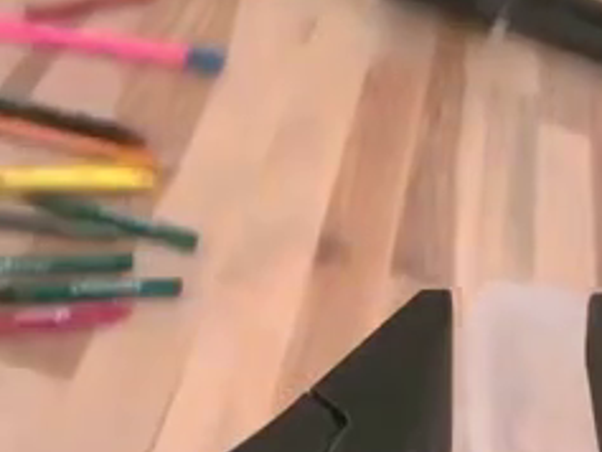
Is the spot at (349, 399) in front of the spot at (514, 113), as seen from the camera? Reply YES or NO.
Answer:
YES
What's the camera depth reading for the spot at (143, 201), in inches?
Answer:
Around 18.1 in.
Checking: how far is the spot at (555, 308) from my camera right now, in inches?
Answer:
That's 18.7 in.
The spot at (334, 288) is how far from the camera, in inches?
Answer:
Its depth is about 17.8 in.
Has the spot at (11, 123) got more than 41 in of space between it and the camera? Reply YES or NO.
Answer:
NO
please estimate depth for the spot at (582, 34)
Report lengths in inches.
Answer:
Estimated at 25.9 in.
